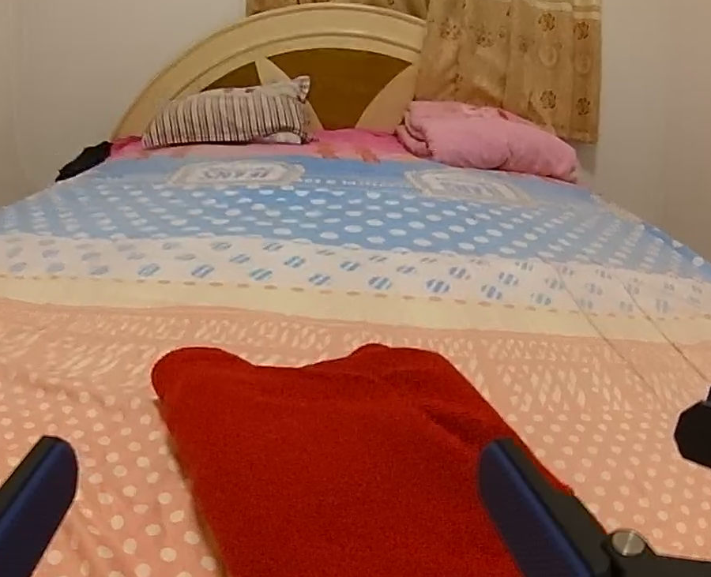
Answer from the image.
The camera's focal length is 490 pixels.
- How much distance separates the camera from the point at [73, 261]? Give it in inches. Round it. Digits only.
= 23
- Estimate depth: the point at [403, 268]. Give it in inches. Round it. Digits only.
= 25
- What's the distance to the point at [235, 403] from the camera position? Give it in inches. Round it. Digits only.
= 12
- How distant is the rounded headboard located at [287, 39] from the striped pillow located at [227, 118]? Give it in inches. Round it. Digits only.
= 18
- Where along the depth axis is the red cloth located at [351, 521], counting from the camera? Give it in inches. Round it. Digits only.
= 9
